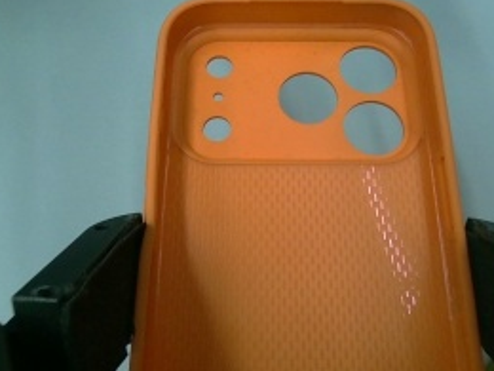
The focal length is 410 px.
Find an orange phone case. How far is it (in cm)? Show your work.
Pixel: (306, 335)
Edges: (147, 215), (460, 215)
Size in pixels = 460 − 147 = 313 px
Real size ≈ 6.6 cm
Distance from the camera = focal length × real size ÷ size in pixels = 410 × 6.6 ÷ 313 = 8.6 cm
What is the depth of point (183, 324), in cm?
8.4
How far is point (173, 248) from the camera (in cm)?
8.9
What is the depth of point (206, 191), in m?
0.09
